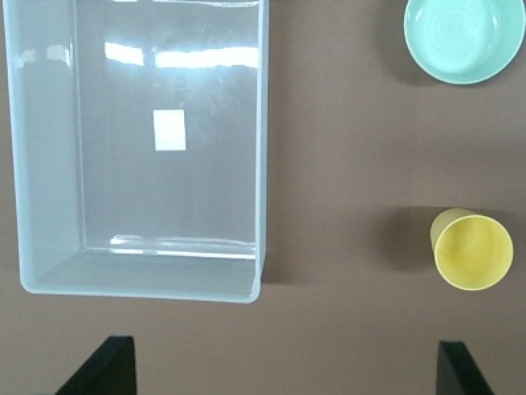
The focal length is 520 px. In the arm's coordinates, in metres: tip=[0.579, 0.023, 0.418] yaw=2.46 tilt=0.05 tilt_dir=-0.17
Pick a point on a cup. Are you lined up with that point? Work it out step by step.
Cup: pixel (472, 245)
Spot straight below the gripper: (325, 189)
Error right in the picture ≈ 0.163 m
Error up in the picture ≈ -0.066 m
Picture right, in the arm's axes = (cos(yaw), sin(yaw)) = (cos(2.46), sin(2.46)) = (-0.777, 0.630)
Picture up, in the arm's axes = (-sin(yaw), cos(yaw)) = (-0.630, -0.777)
Move = error right × picture right + error up × picture up = 0.163 × (-0.777, 0.630) + (-0.066) × (-0.630, -0.777) = (-0.085, 0.154) m
Goal = tip + move = (0.579, 0.023) + (-0.085, 0.154) = (0.494, 0.177) m
Distance to move = √((-0.085)² + 0.154²) = 0.176 m
Lined up (within 0.02 m)? 0.176 ≥ 0.02, so no
